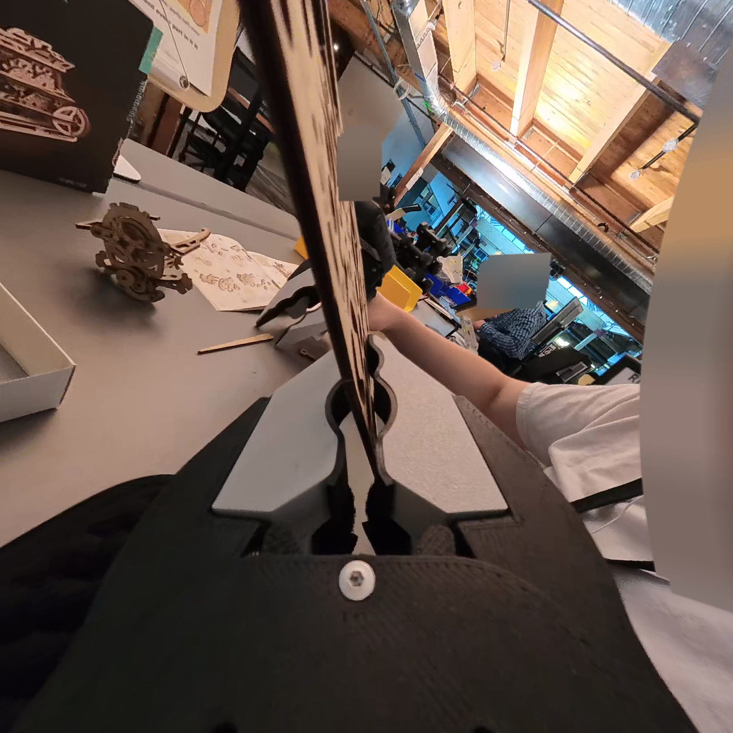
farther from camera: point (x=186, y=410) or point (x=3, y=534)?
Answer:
Point (x=186, y=410).
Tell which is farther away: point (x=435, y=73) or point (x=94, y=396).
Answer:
Point (x=435, y=73).
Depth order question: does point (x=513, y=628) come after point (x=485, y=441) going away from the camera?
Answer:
No.
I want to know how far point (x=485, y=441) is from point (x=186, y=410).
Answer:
Approx. 211 mm.
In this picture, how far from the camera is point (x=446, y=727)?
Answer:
Approx. 37 mm.
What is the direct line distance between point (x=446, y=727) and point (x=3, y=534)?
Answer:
Approx. 179 mm.
